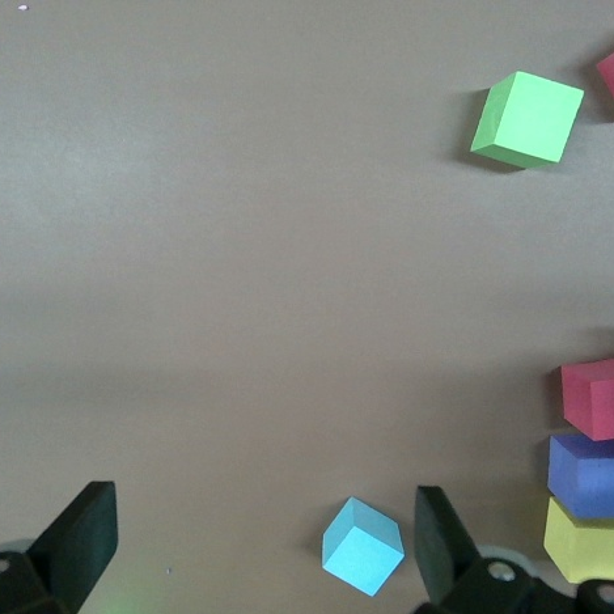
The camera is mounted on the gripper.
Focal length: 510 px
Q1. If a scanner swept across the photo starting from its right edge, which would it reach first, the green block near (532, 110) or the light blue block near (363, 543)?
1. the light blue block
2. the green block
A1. 2

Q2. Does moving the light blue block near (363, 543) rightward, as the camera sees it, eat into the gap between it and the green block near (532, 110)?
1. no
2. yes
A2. 2

